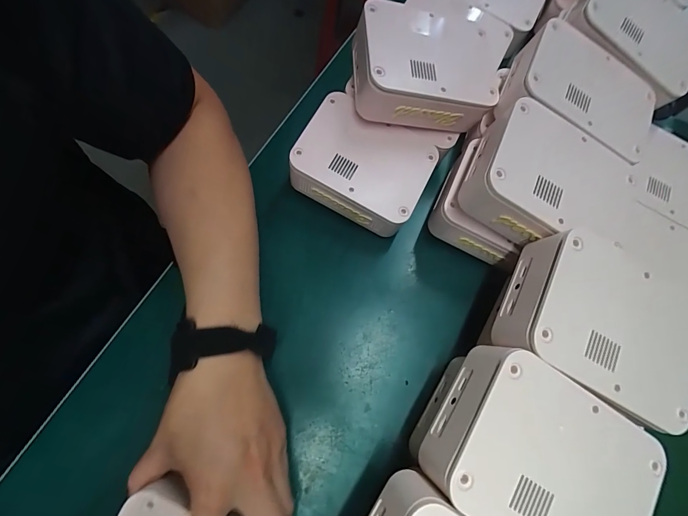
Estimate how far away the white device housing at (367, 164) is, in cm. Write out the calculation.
Endpoints: (302, 132), (423, 191)
True size ≈ 13.7 cm
Size in pixels = √((423 − 302)² + (191 − 132)²) = 135 px
Focal length ≈ 350 px
Distance from the camera = focal length × true size ÷ size in pixels = 350 × 13.7 ÷ 135 = 35.5 cm
